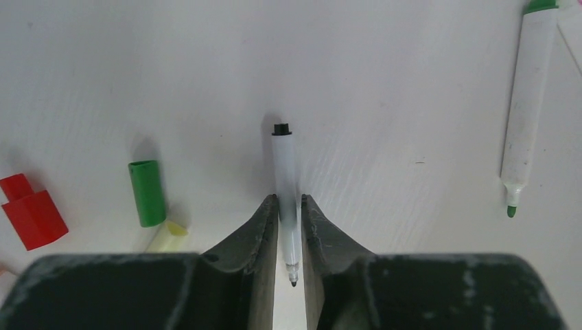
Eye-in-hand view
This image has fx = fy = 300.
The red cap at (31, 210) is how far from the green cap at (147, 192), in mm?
49
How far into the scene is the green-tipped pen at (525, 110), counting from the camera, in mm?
149
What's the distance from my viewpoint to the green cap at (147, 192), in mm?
136
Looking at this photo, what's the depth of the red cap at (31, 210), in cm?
12.9
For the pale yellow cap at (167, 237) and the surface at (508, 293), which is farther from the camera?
pale yellow cap at (167, 237)
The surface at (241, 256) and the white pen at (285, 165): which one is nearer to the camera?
surface at (241, 256)
